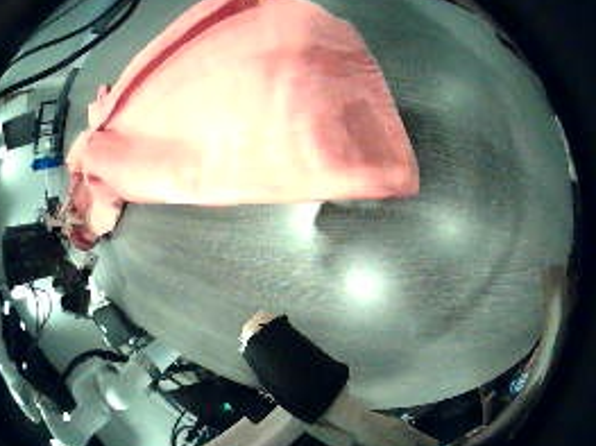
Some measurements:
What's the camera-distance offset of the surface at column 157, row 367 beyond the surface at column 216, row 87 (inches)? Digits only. 6
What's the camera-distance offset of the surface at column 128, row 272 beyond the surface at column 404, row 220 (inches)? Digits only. 5
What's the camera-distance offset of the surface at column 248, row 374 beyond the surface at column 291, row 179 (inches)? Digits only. 4
